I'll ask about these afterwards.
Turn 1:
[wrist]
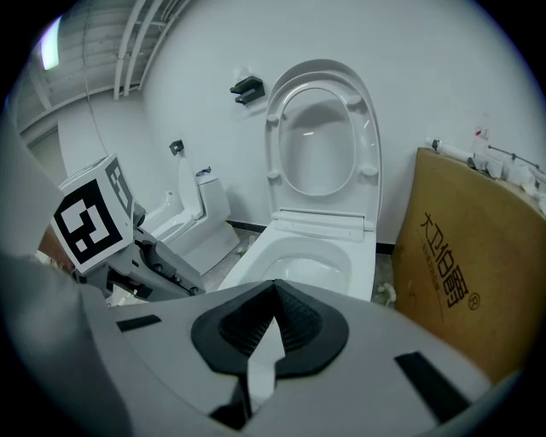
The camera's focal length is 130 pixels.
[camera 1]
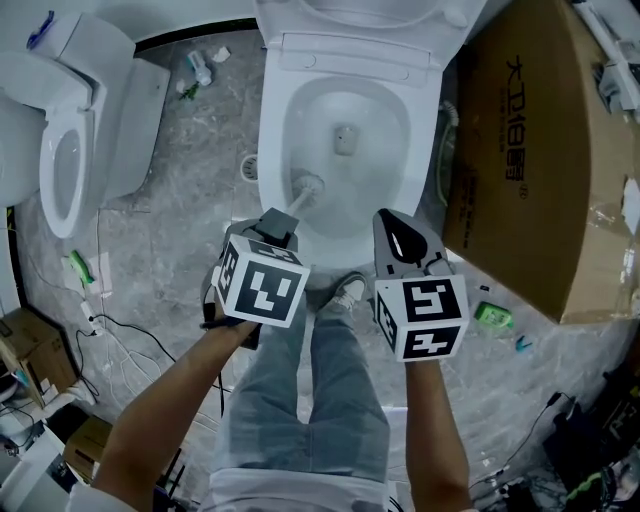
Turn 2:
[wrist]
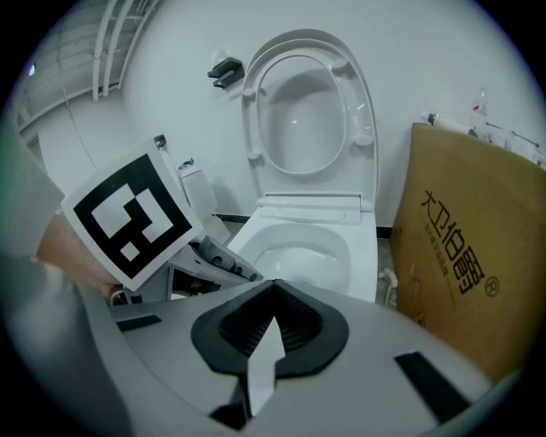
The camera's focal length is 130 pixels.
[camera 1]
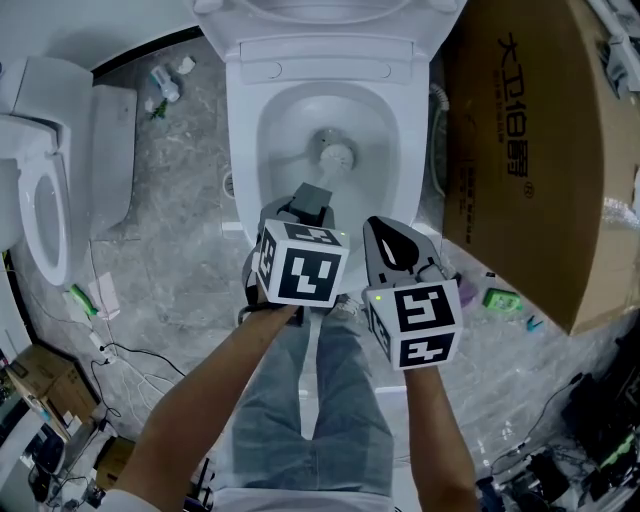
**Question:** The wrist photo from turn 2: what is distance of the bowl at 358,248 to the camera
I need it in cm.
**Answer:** approx. 23.9cm

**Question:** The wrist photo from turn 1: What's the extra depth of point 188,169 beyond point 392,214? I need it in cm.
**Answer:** approx. 20.0cm

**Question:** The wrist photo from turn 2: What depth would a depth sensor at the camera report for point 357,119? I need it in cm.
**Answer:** approx. 22.0cm

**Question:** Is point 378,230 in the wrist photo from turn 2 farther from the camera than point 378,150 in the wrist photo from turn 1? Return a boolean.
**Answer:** true

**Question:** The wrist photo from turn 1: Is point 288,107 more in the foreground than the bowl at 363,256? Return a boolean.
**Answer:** false

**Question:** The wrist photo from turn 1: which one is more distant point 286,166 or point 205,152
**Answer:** point 205,152

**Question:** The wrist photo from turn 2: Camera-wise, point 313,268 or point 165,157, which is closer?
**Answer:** point 313,268

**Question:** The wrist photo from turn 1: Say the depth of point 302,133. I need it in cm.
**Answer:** approx. 39.8cm

